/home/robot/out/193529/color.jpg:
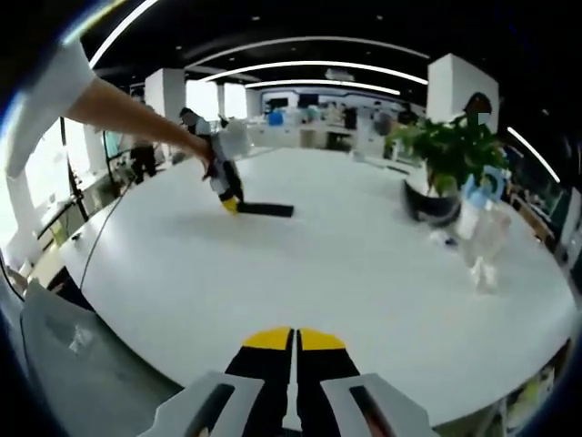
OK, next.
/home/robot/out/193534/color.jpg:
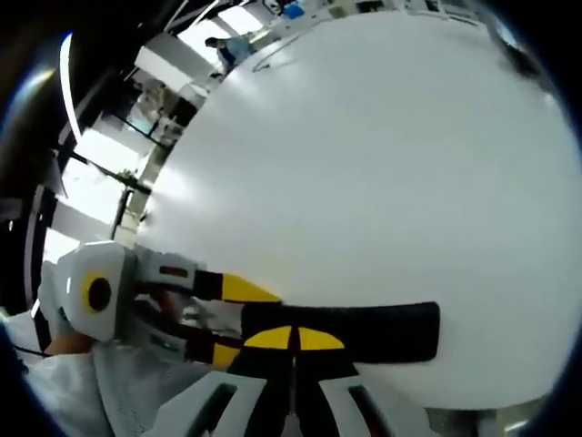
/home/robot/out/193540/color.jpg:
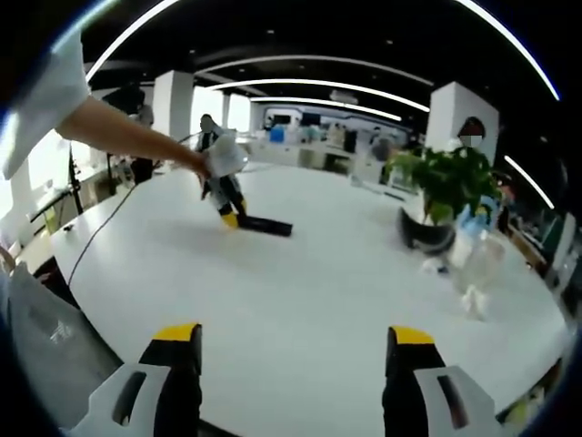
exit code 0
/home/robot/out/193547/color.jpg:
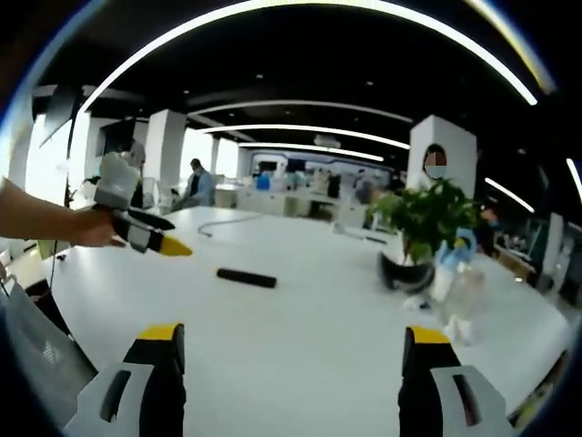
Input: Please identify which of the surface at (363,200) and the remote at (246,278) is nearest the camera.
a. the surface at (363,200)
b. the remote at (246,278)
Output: b
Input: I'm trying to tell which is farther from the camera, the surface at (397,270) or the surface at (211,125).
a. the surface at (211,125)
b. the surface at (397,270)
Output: a
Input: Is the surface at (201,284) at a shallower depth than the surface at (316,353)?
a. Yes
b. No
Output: b
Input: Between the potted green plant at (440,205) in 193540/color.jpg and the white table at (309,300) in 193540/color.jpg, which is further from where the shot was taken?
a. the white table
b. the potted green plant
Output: b
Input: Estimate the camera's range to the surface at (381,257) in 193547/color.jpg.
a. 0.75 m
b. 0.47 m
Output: b
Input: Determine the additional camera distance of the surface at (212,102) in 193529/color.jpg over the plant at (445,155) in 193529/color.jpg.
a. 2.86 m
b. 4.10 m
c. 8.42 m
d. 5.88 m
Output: b
